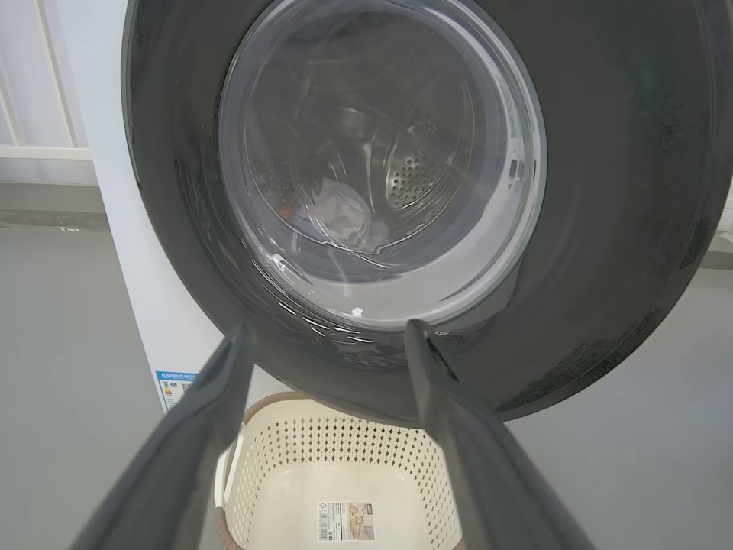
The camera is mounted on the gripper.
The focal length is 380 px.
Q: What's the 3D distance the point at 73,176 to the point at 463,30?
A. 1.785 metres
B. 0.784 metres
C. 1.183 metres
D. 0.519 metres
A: C. 1.183 metres
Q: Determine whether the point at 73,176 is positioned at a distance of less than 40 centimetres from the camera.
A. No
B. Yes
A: A. No
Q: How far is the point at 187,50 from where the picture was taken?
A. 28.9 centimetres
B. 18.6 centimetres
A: A. 28.9 centimetres
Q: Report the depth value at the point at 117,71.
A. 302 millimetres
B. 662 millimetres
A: A. 302 millimetres
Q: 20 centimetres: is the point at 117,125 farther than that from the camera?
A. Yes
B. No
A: A. Yes
